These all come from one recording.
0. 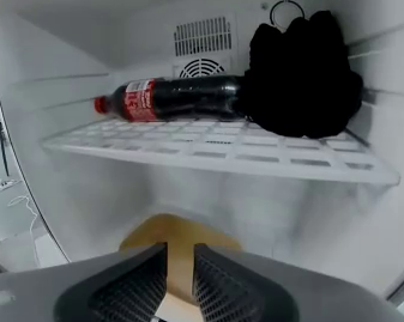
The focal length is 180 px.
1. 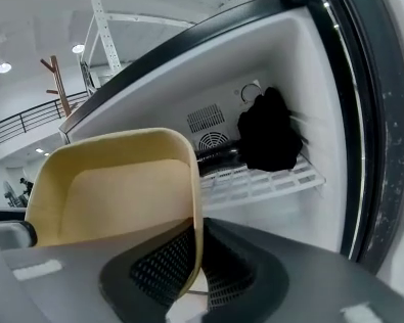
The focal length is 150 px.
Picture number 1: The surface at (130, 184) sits 142 millimeters from the camera.
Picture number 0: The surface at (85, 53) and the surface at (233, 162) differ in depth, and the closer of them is the surface at (233, 162).
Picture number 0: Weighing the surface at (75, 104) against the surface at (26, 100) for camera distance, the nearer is the surface at (26, 100).
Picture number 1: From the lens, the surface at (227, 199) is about 244 millimeters away.
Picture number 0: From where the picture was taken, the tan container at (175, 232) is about 279 millimeters away.
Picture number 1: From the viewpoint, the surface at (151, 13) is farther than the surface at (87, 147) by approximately 1218 millimeters.
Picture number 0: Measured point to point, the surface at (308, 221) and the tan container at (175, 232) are 224 millimeters apart.
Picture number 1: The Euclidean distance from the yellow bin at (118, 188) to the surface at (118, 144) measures 44 millimeters.
